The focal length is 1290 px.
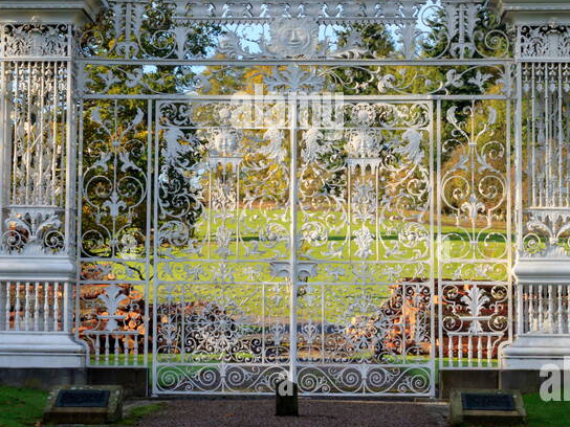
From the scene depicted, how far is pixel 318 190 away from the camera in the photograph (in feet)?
40.9

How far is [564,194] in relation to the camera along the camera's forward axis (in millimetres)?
12084

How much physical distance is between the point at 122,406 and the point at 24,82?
341cm

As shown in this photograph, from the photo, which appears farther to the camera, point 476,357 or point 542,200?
point 476,357

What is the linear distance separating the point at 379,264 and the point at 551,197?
173cm

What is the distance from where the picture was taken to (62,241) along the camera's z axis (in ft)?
40.2

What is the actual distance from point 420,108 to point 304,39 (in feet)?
4.26

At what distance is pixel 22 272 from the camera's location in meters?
12.1

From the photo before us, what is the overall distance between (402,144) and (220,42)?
6.59 ft

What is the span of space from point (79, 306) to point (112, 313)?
1.14 ft

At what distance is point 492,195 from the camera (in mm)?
12328

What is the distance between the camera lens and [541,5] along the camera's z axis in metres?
12.1

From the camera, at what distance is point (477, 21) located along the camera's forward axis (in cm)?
1236

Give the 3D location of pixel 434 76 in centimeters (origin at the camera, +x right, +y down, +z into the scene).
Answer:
(152, -139, 1305)

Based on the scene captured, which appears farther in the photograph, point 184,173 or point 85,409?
point 184,173

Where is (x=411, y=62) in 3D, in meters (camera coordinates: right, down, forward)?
(1.19, -1.42, 12.08)

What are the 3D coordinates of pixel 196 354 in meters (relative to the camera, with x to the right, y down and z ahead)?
(-0.85, 1.35, 12.45)

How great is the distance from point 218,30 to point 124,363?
11.6 feet

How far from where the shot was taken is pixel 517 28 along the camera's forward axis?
40.0 feet

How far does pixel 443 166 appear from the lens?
13.3 metres
